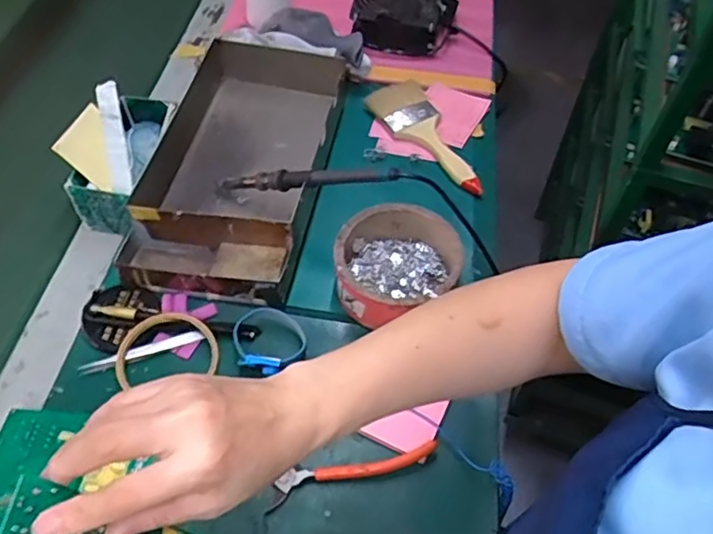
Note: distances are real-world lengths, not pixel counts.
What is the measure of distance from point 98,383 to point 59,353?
0.048m

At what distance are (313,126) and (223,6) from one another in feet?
1.009

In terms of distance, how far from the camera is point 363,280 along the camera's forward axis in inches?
24.03

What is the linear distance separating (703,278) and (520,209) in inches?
66.45

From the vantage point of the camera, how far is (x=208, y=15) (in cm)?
87.8

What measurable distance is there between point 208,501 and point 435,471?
0.869 ft

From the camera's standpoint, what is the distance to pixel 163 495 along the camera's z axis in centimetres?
26.6

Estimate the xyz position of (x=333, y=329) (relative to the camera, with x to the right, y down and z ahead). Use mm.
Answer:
(-22, 60, 591)

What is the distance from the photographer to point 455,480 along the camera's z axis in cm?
50.5

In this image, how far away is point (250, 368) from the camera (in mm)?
551

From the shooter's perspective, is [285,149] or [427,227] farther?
[285,149]

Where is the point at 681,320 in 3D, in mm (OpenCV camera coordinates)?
(149, 25, 269)

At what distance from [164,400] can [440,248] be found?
1.276ft

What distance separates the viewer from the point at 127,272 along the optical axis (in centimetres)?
58.2

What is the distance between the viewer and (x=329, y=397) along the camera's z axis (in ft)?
1.074

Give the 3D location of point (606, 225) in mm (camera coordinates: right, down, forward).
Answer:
(328, -55, 776)

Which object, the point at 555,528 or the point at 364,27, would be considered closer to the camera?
the point at 555,528

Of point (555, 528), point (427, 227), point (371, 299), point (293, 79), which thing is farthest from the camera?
point (293, 79)

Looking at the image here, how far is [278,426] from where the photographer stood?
30.6cm

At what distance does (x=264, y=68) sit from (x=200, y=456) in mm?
612

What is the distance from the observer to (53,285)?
2.002 feet

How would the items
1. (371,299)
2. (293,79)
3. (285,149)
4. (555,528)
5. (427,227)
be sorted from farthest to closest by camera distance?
(293,79), (285,149), (427,227), (371,299), (555,528)

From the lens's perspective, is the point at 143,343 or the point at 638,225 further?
the point at 638,225
